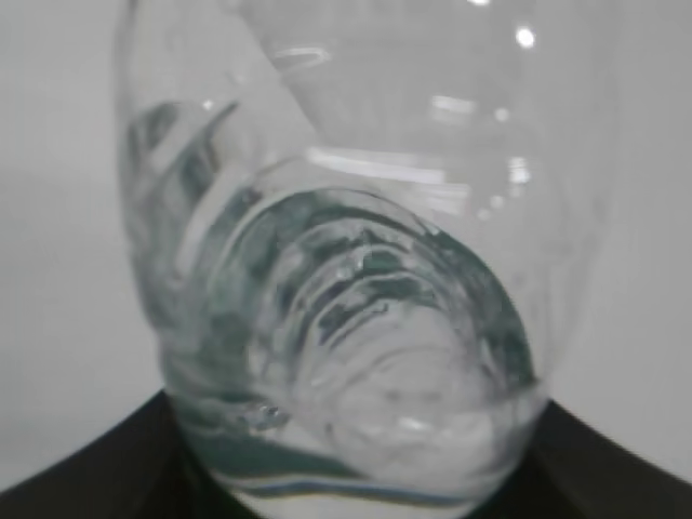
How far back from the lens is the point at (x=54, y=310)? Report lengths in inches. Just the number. 9.6
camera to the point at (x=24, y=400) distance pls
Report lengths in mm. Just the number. 208
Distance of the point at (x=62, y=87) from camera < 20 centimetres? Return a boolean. False
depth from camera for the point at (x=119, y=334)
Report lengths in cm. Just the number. 25.8
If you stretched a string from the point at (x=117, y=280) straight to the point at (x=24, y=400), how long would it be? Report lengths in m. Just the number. 0.082
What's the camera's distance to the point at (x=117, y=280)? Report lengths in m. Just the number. 0.279
